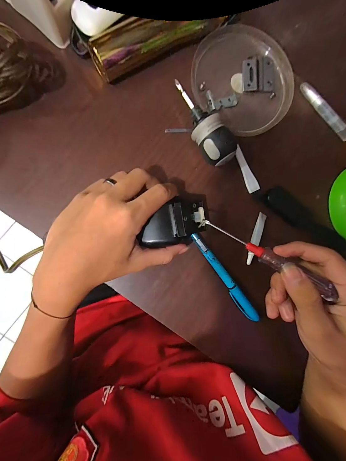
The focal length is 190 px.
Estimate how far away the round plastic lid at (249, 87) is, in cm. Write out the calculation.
Edges: (242, 24), (242, 137)
Physical span across the line of sight ≈ 14.4 cm
Apparent span = 137 - 24 = 113 px
Distance = focal length * physical span / apparent span = 190 * 14.4 / 113 = 24.2 cm
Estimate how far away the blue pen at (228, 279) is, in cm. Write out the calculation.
Edges: (192, 234), (256, 321)
Physical span across the line of sight ≈ 13.5 cm
Apparent span = sqrt((256 - 192)^2 + (321 - 234)^2) = 108 px
Distance = focal length * physical span / apparent span = 190 * 13.5 / 108 = 23.8 cm
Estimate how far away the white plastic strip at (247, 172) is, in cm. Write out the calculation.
Edges: (237, 145), (257, 190)
Physical span across the line of sight ≈ 6.5 cm
Apparent span = sqrt((257 - 237)^2 + (190 - 145)^2) = 49 px
Distance = focal length * physical span / apparent span = 190 * 6.5 / 49 = 25.2 cm
